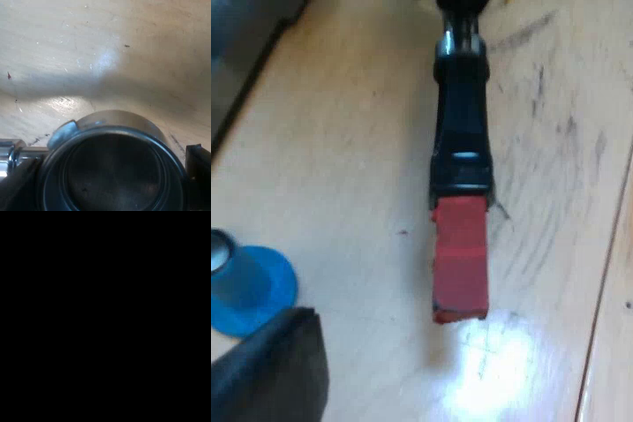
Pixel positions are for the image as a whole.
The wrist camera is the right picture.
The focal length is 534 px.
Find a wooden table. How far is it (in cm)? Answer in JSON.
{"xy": [340, 131], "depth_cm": 34.6}
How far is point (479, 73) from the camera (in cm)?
23.6
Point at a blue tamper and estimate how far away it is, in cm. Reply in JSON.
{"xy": [243, 281], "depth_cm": 25.4}
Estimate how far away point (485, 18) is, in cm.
39.2
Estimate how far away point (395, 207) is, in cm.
32.7
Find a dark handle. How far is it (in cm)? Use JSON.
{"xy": [459, 122], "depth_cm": 21.9}
